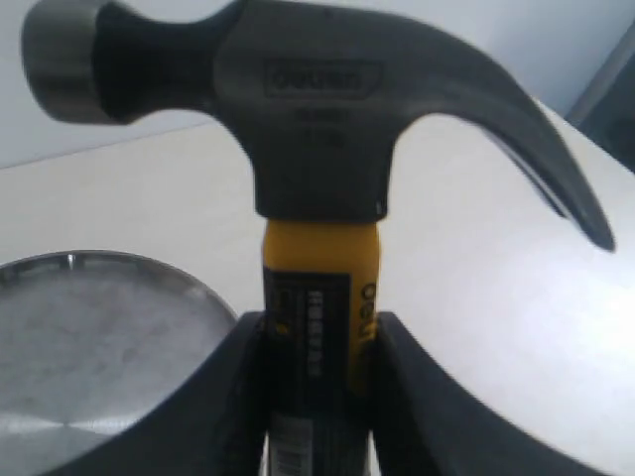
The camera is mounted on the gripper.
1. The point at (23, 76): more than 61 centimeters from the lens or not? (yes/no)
no
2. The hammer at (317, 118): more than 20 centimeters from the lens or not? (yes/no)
no
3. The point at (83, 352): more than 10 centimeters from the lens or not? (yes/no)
yes
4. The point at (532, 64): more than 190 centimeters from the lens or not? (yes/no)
no
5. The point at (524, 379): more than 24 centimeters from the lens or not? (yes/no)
yes
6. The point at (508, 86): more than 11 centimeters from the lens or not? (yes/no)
no
